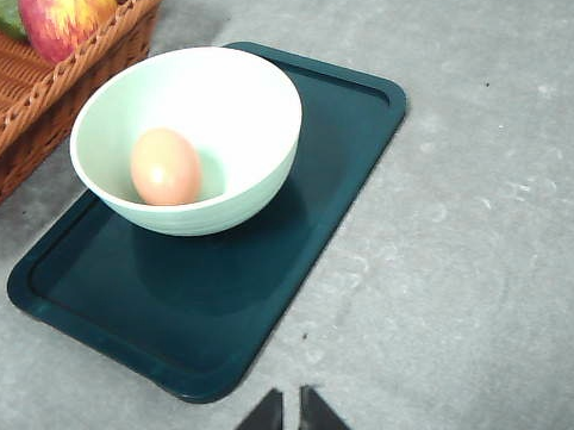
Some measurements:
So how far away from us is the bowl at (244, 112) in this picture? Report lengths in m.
Approx. 0.341m.

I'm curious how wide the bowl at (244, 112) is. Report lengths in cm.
Approx. 12.3cm.

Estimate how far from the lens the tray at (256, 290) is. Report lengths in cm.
Approx. 31.5cm.

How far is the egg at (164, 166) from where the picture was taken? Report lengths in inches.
Approx. 12.4in.

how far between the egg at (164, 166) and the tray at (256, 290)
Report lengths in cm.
Approx. 9.0cm.

